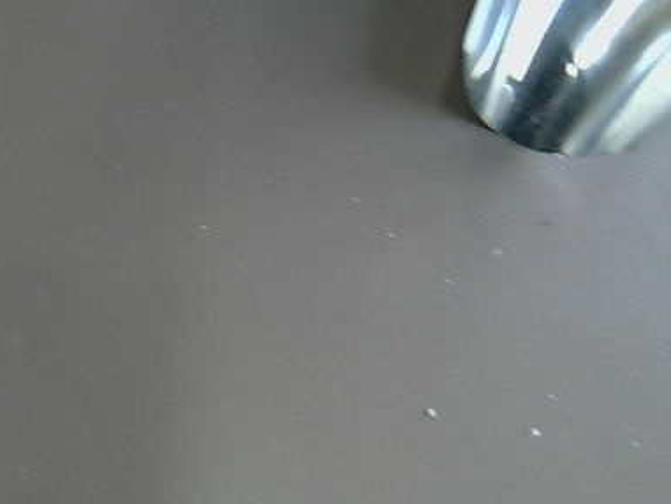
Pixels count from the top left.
**If I'm looking through this camera, how far away is the surface at (9, 152) in mm? A rough figure will do.**
Around 279 mm

**Guess how far the surface at (74, 145) is from the lens. (in mm) A rough figure will do.**
Around 281 mm

**The surface at (74, 145) from the surface at (499, 245), distance in mm? A rough figure will do.**
Around 155 mm

**From the camera, how far is the surface at (499, 245) in mm? A rough figure will do.**
Around 298 mm

